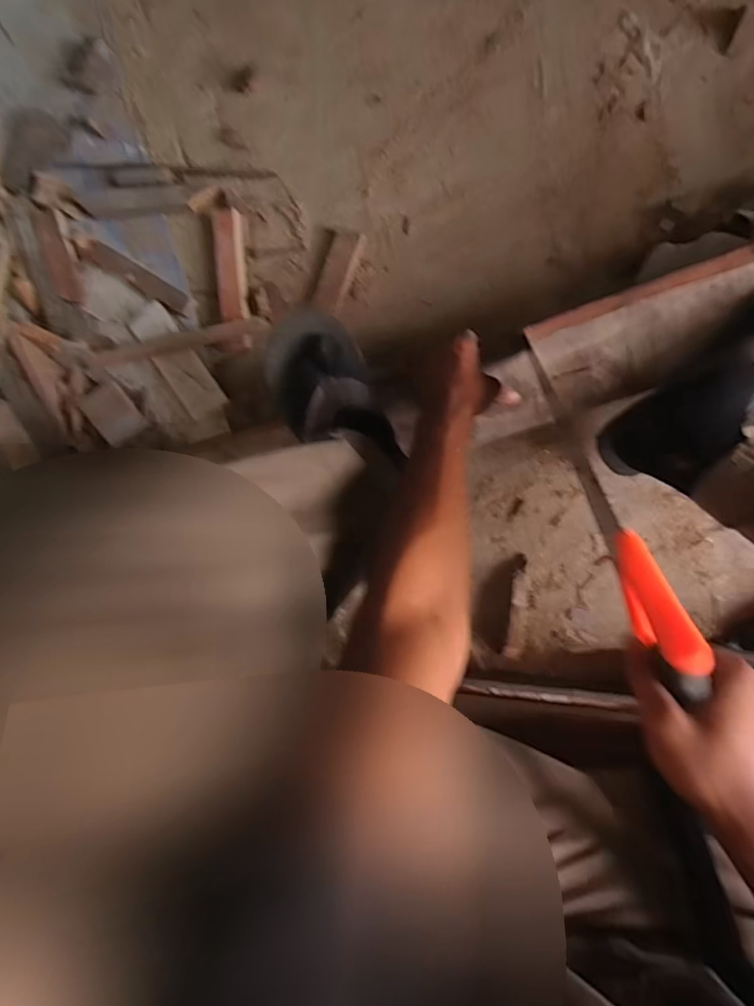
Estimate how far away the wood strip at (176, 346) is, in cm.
72.3
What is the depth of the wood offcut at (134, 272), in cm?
72.4
